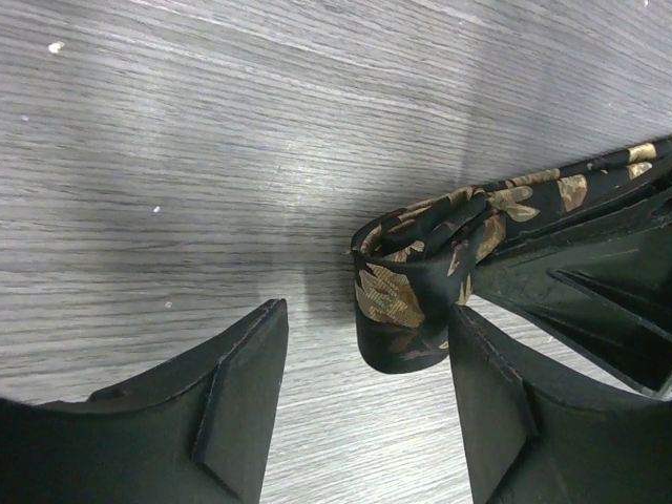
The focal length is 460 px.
Looking through the camera, the small roll at (407,284) is about 14.3 cm away.
To bring the tool in line with the small roll at (407,284), nudge it right.
